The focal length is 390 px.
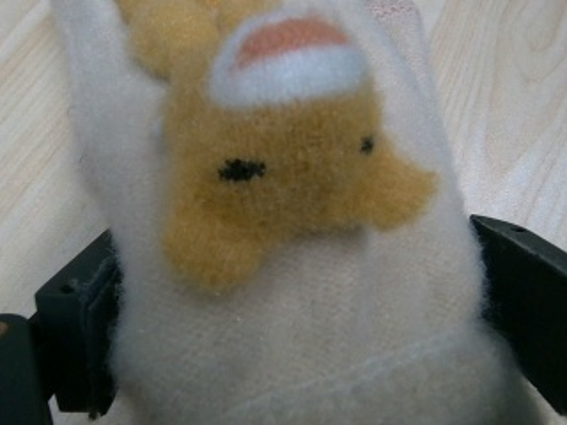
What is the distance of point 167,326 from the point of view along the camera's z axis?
5.8 cm

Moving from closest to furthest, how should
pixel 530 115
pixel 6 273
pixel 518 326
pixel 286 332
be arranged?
pixel 286 332
pixel 518 326
pixel 6 273
pixel 530 115

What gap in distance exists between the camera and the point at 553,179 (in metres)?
0.119

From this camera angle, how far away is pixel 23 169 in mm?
113

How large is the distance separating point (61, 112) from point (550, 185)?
153mm

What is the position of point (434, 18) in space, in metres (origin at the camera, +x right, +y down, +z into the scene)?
(0.054, -0.069, 0.137)

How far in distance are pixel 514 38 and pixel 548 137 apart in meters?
0.039

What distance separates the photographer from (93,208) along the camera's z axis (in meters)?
0.110

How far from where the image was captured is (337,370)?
0.059 m

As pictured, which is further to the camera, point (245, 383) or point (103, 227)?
point (103, 227)

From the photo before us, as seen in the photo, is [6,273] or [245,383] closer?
[245,383]

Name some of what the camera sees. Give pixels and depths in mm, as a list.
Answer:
- cream glove [293, 301]: 56 mm

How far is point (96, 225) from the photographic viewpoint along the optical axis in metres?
0.108

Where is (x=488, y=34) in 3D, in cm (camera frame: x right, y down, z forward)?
(7.2, -6.3, 13.6)

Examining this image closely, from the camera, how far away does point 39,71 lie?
12.3cm

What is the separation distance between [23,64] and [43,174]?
41mm

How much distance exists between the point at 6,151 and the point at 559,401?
0.491ft

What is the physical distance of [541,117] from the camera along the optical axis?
126 millimetres
